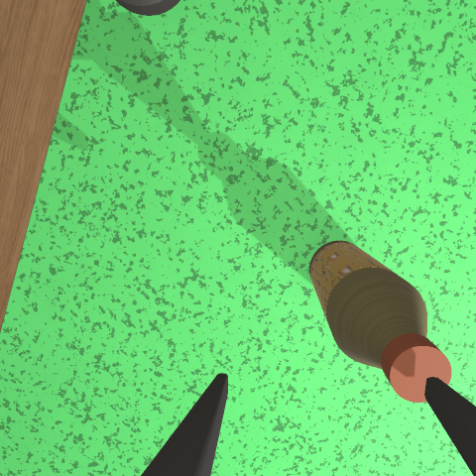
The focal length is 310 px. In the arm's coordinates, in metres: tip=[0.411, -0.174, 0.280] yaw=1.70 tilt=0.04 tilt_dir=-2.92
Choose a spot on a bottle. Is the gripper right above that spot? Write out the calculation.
Bottle: at (377, 317)
Where the gripper would land: (297, 268)
Error right in the image ≈ 0.035 m
Error up in the image ≈ 0.016 m (measured parallel to the ground, though from here the point appears below the landing spot)
Image right, in the arm's axes = (cos(yaw), sin(yaw)) = (cos(1.70), sin(1.70)) = (-0.129, 0.992)
Image up, in the arm's axes = (-sin(yaw), cos(yaw)) = (-0.992, -0.129)
Move = error right · image right + error up · image up = 0.035 · (-0.129, 0.992) + 0.016 · (-0.992, -0.129) = (-0.020, 0.033) m
New position = tip + move = (0.411, -0.174) + (-0.020, 0.033) = (0.391, -0.141) m
Distance to move = √((-0.020)² + 0.033²) = 0.039 m
Lined up (within 0.02 m)? 0.039 ≥ 0.02, so no
